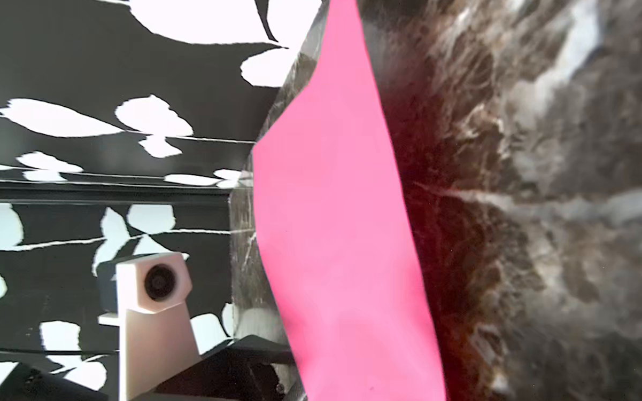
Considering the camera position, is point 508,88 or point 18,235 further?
point 18,235

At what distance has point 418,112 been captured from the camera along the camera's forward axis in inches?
4.56

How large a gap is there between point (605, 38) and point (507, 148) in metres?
0.03

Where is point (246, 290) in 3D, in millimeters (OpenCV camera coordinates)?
(-101, 121, 530)

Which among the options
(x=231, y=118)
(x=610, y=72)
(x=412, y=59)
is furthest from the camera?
(x=231, y=118)

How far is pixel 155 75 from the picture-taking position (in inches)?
14.41

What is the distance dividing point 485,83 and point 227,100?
0.36 metres

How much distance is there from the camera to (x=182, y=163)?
628 mm

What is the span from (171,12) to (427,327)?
0.898 ft

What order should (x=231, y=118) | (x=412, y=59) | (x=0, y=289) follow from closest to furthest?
(x=412, y=59) → (x=231, y=118) → (x=0, y=289)

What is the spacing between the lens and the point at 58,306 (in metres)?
0.71

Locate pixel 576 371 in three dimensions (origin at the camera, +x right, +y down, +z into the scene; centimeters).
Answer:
(5.0, 3.1, 6.1)

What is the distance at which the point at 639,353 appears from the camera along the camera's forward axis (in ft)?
0.17

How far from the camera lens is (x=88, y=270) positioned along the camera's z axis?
2.395 ft

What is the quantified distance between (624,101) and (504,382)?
6.2 cm

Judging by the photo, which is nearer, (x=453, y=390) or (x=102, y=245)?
(x=453, y=390)

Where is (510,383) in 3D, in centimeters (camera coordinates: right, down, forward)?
(4.5, 4.1, 7.6)

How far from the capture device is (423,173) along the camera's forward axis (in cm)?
11.3

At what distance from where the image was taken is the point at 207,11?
0.926ft

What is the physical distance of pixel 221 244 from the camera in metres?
0.79

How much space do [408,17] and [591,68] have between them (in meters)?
0.07

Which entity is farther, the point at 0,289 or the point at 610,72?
the point at 0,289

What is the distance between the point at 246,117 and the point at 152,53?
13.6cm
